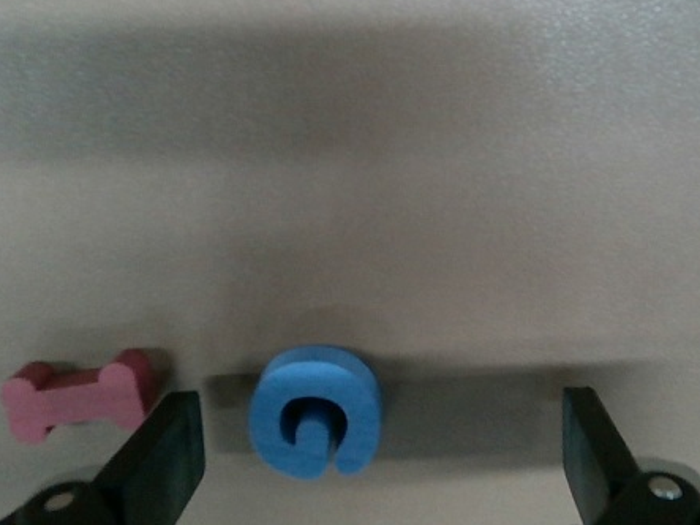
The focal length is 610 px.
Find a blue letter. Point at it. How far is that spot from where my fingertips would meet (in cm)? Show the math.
Where the fingertips would meet: pixel (383, 397), depth: about 16.4 cm
Blue letter: pixel (316, 410), depth: about 14.7 cm
Ahead = object depth - fingertip depth = 14.7 - 16.4 = -1.7 cm
Right of the fingertips: about -1.5 cm
Down from the fingertips: about -0.3 cm
Total distance = sqrt(ahead^2 + right^2 + down^2) = sqrt((-1.7)^2 + (-1.5)^2 + (-0.3)^2) = 2.3 cm
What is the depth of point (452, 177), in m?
0.140
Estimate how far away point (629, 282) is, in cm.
14.5
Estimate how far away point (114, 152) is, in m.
0.138
